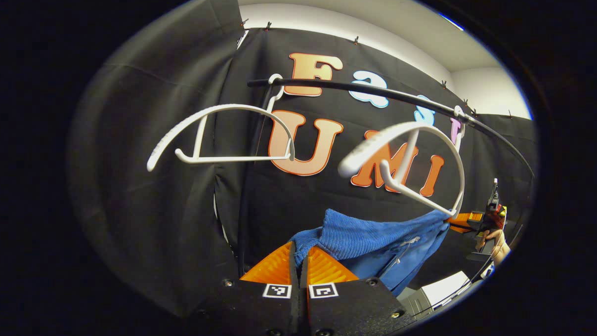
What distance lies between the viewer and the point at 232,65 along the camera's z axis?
59.7 cm

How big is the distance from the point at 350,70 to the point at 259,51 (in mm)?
494

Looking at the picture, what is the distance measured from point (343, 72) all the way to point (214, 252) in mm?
1288

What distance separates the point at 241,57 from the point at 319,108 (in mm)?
539

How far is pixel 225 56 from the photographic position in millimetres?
528

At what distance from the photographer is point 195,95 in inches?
18.15

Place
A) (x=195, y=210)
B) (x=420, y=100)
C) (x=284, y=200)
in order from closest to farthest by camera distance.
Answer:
(x=420, y=100) < (x=195, y=210) < (x=284, y=200)

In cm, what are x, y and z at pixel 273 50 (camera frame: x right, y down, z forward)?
(-13.6, -69.6, 59.8)

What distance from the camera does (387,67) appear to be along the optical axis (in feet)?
2.008

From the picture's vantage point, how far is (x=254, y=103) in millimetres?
649

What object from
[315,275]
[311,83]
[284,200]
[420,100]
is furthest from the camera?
[284,200]

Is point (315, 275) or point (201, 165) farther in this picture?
point (201, 165)

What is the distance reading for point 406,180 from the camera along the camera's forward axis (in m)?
0.701

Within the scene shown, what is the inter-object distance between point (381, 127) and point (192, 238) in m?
1.079

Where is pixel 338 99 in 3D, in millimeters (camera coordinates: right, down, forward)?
(177, -348, 631)

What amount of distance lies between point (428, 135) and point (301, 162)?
75.6cm

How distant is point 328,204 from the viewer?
29.64 inches

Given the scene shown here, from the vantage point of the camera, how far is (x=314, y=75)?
0.622 metres

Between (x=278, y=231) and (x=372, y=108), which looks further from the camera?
(x=278, y=231)

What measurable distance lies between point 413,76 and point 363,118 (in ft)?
1.843

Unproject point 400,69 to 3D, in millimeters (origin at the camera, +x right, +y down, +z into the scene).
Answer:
(603, -668, 610)

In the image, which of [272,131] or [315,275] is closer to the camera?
[315,275]

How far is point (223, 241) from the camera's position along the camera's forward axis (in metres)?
0.765
